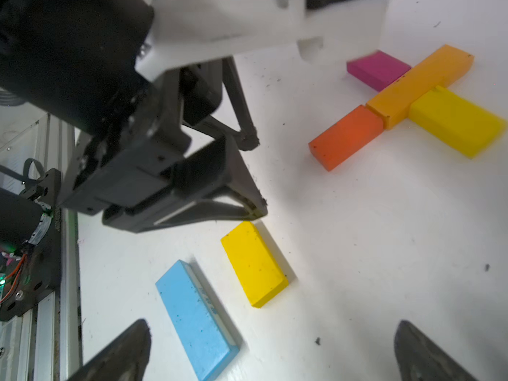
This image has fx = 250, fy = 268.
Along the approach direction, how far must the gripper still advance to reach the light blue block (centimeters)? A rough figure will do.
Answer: 6
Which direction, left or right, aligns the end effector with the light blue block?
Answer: left
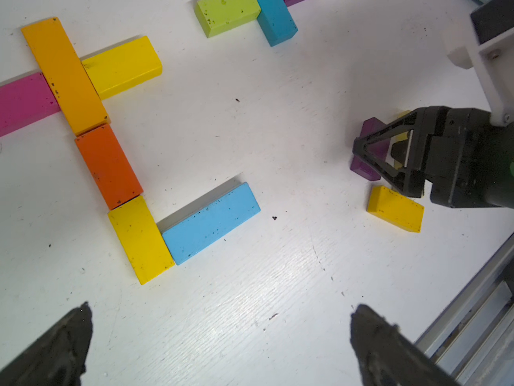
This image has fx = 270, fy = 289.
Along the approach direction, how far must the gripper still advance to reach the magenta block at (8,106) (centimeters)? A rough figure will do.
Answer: 14
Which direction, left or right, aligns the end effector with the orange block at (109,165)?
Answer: left
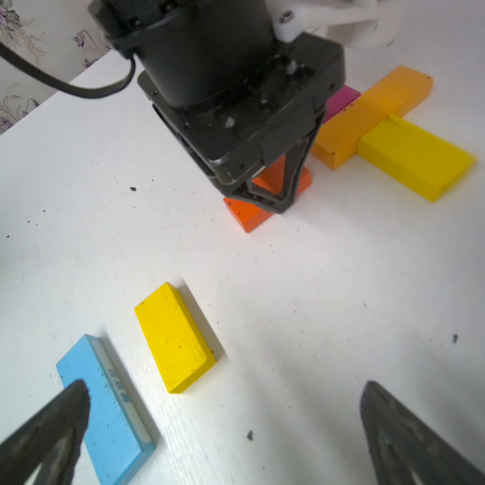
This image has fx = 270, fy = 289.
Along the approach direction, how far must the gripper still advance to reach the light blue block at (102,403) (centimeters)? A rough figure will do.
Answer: 5
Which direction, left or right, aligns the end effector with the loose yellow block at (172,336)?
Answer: left
